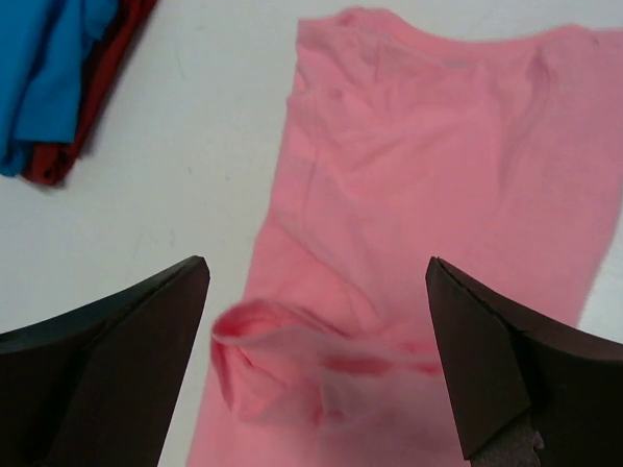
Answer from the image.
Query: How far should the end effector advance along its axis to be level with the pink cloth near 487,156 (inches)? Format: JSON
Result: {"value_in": 4.3}
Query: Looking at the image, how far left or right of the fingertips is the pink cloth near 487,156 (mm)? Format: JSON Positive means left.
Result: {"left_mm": -100}
